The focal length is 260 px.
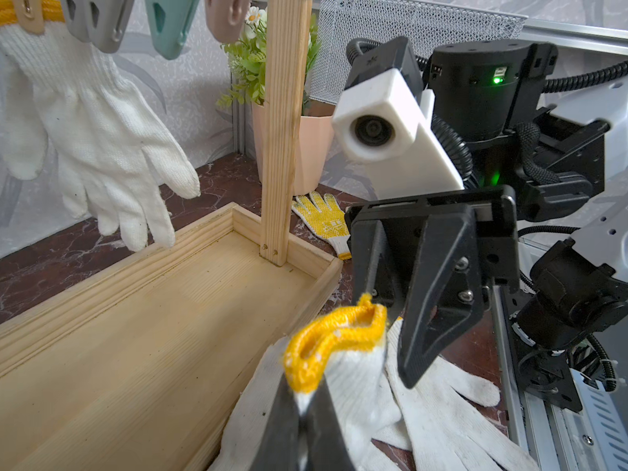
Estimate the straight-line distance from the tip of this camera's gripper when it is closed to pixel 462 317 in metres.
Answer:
0.103

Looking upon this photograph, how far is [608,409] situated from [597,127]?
0.358 metres

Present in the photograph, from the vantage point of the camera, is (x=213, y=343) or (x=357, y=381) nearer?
(x=357, y=381)

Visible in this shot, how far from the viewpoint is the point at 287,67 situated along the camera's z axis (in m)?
0.298

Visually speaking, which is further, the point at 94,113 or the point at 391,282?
the point at 94,113

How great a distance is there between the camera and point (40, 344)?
0.279 m

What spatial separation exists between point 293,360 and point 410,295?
0.074m

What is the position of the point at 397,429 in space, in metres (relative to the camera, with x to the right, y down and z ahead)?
(0.090, 0.197, 0.290)

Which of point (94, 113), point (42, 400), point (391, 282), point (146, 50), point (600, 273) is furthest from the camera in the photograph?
point (146, 50)

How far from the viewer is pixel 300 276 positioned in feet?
1.429

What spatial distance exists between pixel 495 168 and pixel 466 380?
26.3 cm

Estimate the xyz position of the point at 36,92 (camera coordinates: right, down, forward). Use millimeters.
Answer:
(-209, -101, 189)

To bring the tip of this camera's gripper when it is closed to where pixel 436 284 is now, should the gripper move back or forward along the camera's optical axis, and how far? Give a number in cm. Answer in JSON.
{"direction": "forward", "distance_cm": 3.2}

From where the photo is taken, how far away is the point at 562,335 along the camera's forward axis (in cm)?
35.8

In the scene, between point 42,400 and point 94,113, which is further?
point 42,400

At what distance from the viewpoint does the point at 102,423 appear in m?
0.246

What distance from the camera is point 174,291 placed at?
374mm

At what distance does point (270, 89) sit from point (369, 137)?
23.8cm

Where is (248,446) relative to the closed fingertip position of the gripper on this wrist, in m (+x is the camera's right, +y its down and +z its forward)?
(-0.056, 0.126, 0.138)

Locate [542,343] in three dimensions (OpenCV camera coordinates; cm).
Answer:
(31.4, 13.9, 37.6)

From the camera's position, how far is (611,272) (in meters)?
0.307

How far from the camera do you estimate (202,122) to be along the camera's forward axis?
2.269 ft

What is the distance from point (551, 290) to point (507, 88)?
300 mm

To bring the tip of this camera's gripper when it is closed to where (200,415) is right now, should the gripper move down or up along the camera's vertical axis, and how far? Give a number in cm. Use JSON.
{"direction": "down", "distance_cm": 12.2}

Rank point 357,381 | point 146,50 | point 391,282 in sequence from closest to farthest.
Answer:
point 357,381
point 391,282
point 146,50

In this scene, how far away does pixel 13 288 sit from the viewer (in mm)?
340

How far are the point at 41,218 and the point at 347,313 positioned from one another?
0.588m
